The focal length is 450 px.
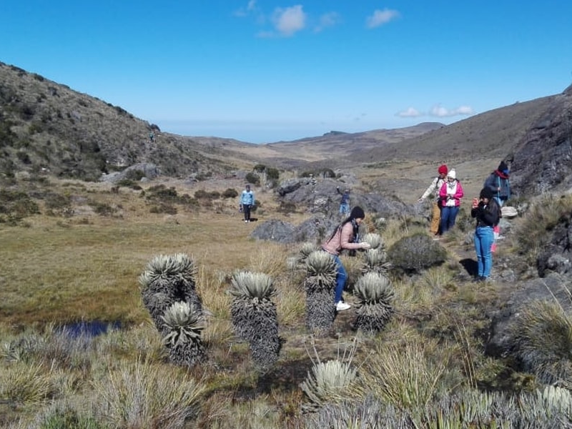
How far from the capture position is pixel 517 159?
16.7 metres

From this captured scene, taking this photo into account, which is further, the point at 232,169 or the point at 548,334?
the point at 232,169

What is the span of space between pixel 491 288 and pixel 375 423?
5.54 metres

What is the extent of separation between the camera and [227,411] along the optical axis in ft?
14.7

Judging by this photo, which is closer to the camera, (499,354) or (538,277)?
(499,354)

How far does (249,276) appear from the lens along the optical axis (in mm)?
5977

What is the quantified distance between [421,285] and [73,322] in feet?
20.1

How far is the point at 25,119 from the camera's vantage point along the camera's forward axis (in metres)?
38.8

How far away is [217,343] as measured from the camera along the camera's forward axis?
6.55 meters

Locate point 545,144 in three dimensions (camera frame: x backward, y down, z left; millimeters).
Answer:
(-15237, -2408, -8965)

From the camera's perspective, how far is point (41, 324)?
24.4 ft

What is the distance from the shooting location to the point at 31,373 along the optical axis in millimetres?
5035

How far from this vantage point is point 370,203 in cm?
2015

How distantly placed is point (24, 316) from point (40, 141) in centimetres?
3247

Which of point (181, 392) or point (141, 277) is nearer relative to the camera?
point (181, 392)

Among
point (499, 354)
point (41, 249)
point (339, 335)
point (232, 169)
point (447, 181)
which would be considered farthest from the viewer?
point (232, 169)

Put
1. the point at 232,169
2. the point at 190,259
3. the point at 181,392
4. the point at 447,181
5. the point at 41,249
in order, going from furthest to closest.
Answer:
the point at 232,169 → the point at 41,249 → the point at 447,181 → the point at 190,259 → the point at 181,392

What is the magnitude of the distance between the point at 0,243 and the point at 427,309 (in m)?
11.7

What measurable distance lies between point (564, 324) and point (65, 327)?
6.57m

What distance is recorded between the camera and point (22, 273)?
10.1 m

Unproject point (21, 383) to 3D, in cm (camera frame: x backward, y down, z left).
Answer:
(-489, 179, 279)

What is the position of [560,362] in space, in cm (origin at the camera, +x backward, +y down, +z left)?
(-425, 143, -265)

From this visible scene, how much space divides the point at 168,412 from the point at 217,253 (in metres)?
8.86
